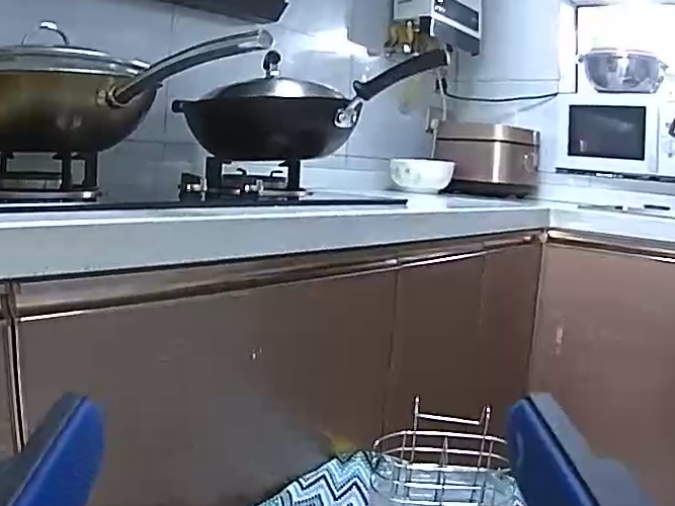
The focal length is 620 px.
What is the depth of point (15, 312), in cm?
47.5
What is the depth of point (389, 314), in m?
0.888
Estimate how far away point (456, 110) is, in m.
2.067
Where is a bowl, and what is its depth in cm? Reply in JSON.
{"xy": [413, 173], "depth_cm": 163.8}
